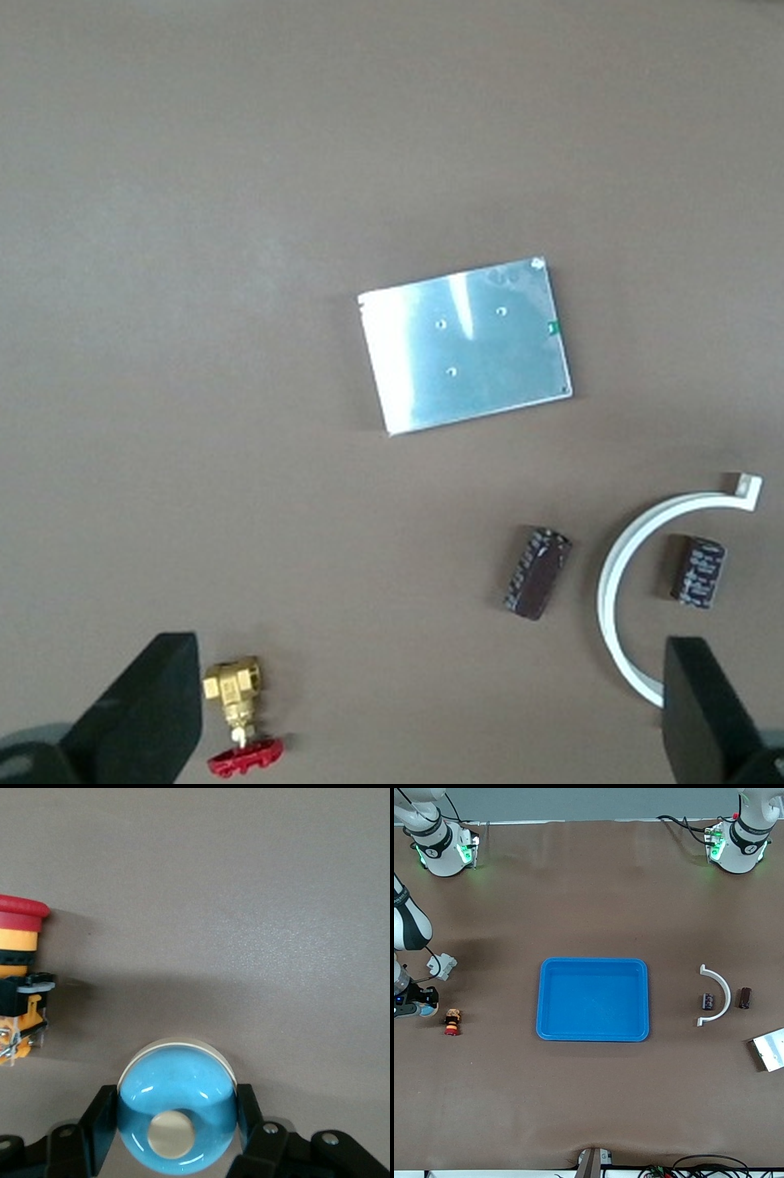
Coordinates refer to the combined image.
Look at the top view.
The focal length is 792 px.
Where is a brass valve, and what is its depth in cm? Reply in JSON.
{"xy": [241, 709], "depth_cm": 56.2}
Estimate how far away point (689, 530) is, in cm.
59.4
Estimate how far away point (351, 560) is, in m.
0.582
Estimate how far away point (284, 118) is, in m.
0.567
